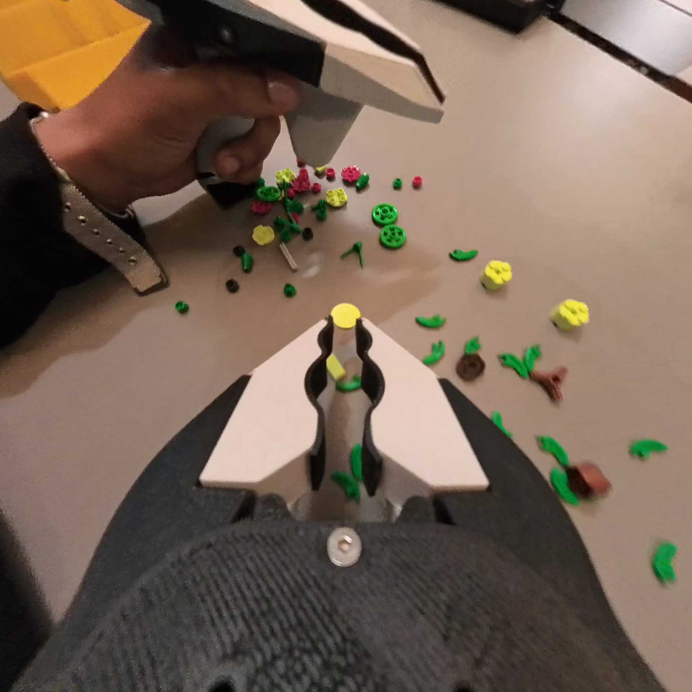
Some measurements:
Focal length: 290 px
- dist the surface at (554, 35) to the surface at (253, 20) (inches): 13.8
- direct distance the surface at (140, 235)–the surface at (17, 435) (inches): 5.8
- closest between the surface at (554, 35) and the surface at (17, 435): surface at (17, 435)
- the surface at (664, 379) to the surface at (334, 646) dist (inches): 9.1
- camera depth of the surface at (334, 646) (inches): 1.6
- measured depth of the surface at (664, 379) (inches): 6.7
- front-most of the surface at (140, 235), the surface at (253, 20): surface at (253, 20)
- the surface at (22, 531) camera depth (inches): 6.0
